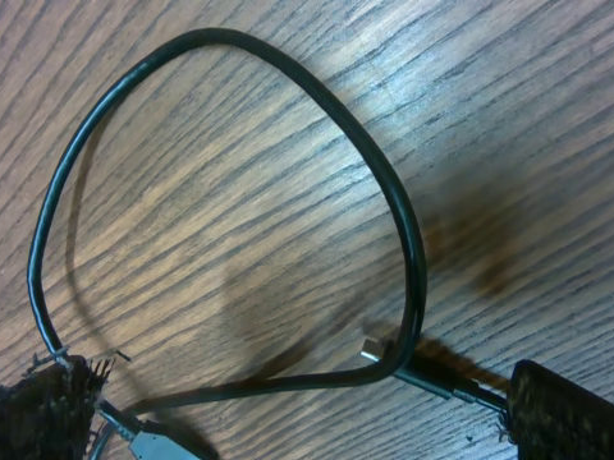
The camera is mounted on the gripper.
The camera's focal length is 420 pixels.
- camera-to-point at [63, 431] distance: 8 cm
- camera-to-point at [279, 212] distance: 14 cm
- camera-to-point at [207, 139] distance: 14 cm
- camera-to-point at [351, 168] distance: 13 cm
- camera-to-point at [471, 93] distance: 12 cm
